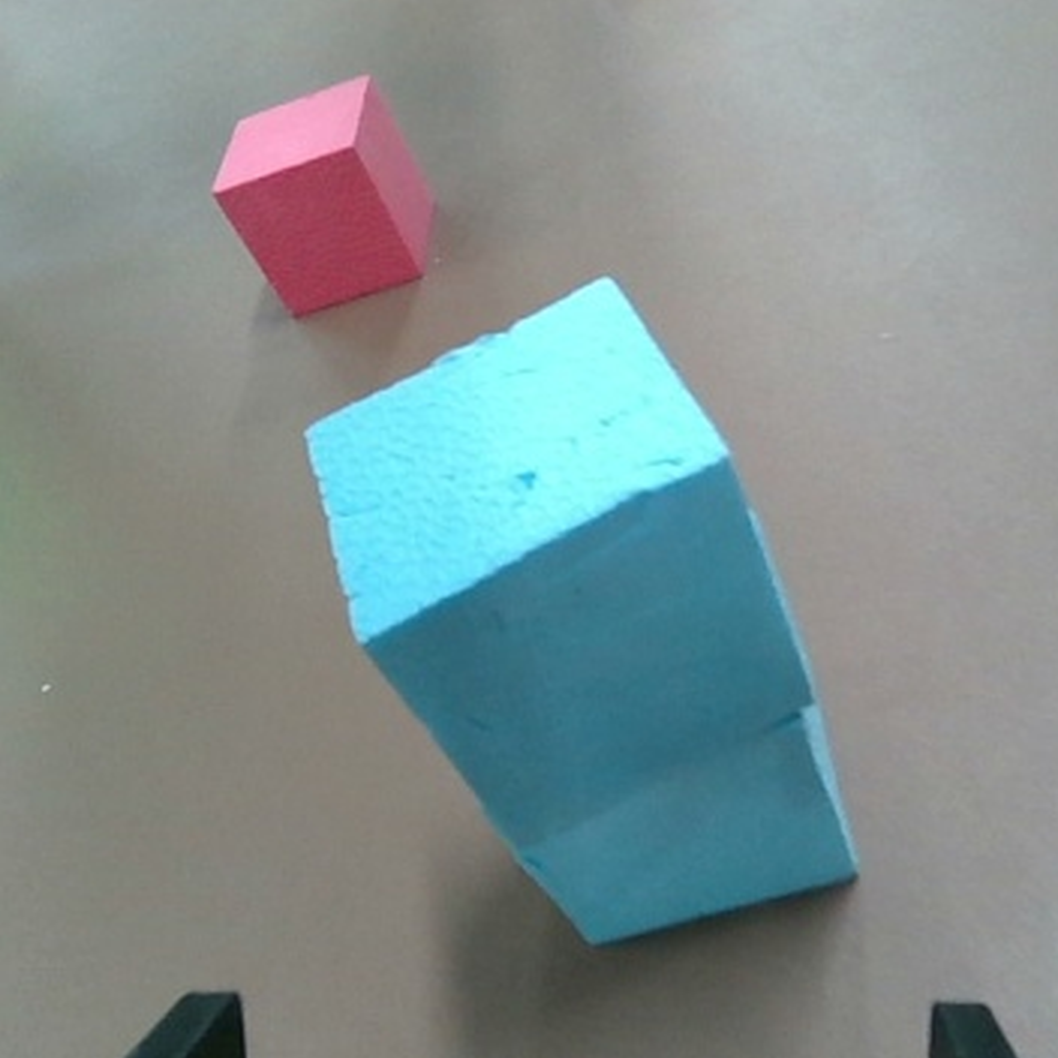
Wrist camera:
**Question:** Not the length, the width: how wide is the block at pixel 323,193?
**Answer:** roughly 7.8 cm

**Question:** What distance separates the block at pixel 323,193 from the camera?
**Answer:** roughly 44.4 cm

